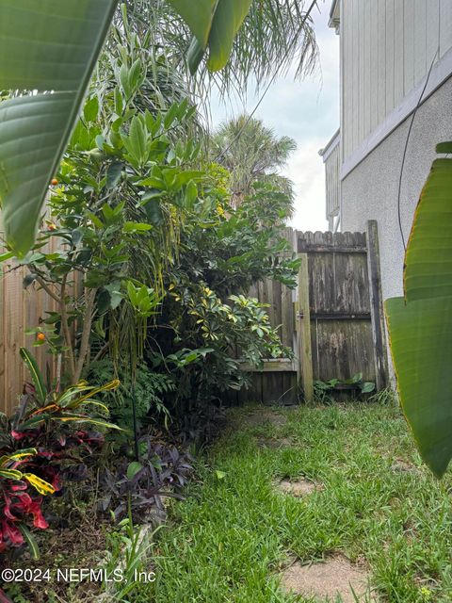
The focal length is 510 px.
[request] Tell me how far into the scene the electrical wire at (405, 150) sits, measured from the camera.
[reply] The camera is 395.1 centimeters from the electrical wire at (405, 150).
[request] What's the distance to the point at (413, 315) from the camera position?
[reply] The point at (413, 315) sits about 173.8 centimeters away.
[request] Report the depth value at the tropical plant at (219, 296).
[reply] About 470.6 centimeters from the camera.
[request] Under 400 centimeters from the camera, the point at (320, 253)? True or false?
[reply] False
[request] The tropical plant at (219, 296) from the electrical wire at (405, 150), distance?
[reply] About 199.6 centimeters apart.
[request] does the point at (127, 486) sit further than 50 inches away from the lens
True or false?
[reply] True
